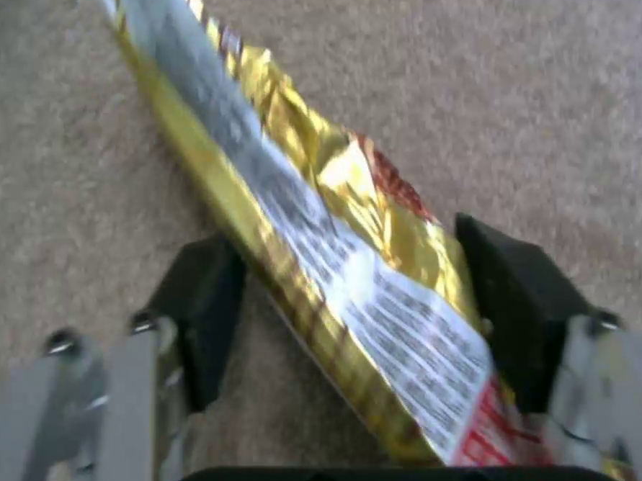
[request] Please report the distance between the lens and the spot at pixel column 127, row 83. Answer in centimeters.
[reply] The spot at pixel column 127, row 83 sits about 16.7 cm away.
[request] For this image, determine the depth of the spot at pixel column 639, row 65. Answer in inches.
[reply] 6.0 in, roughly.
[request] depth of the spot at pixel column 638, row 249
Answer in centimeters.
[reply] Around 13.2 cm.
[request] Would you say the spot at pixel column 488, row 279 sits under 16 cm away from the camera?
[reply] Yes.
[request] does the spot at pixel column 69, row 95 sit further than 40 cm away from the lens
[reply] No.
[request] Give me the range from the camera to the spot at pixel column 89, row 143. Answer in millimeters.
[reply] Maybe 159 mm.
